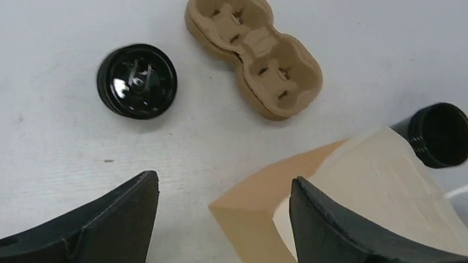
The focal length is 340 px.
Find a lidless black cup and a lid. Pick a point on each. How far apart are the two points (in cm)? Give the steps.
Lidless black cup: at (439, 133), depth ≈ 49.6 cm
Lid: at (137, 75), depth ≈ 41.2 cm
Gap across the image ≈ 42.4 cm
Depth gap = 49.6 - 41.2 = 8.4 cm
Straight-line distance = √(gap across the image² + depth gap²) = √(42.4² + 8.4²) = 43.2 cm
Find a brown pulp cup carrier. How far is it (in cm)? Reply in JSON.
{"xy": [229, 16], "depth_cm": 49.6}
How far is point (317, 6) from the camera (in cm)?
57.6
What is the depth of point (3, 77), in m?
0.448
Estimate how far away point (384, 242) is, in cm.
7.7
